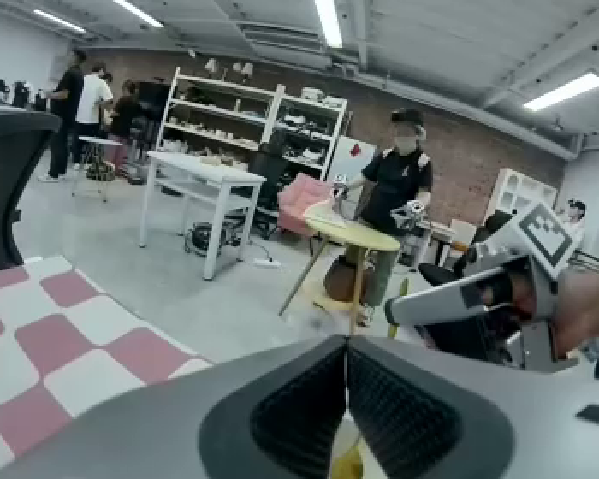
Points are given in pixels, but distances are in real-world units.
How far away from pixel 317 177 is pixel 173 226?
2085mm

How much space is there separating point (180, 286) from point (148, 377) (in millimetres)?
1672

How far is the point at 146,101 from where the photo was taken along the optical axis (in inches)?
170.91

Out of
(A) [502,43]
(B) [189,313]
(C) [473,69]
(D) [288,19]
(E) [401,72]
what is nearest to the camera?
(B) [189,313]

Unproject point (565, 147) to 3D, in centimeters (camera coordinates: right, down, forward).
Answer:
(433.7, -142.8, 276.7)

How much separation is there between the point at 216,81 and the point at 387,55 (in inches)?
104.21

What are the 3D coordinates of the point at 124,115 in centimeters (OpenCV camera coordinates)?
(-283.8, -187.7, 349.8)

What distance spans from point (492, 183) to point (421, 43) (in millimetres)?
2442

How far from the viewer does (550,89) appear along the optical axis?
5.351 feet

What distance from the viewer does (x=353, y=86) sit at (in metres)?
3.584

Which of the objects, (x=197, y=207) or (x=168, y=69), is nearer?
(x=197, y=207)

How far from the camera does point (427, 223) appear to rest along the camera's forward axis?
11.187 feet

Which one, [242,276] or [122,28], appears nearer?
[242,276]

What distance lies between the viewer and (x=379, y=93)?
11.510 feet

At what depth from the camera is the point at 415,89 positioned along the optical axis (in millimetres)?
3113

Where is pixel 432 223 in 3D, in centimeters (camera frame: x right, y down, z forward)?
(193.9, -21.6, 347.9)

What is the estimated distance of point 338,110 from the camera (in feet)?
10.670

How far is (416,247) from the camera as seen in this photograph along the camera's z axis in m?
3.803

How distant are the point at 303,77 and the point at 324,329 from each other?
150.03 inches

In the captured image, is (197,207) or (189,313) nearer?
(189,313)

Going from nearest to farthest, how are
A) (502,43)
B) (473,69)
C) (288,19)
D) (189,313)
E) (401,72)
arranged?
(189,313) < (502,43) < (473,69) < (288,19) < (401,72)

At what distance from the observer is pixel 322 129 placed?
3.509 m

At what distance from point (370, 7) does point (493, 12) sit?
128.3cm
